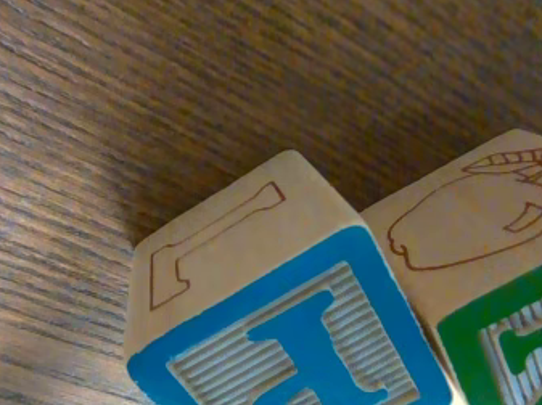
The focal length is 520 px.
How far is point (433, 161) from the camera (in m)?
0.082
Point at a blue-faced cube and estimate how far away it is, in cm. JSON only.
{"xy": [282, 359], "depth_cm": 5.8}
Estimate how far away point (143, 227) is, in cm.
8.2
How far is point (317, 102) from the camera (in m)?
0.077
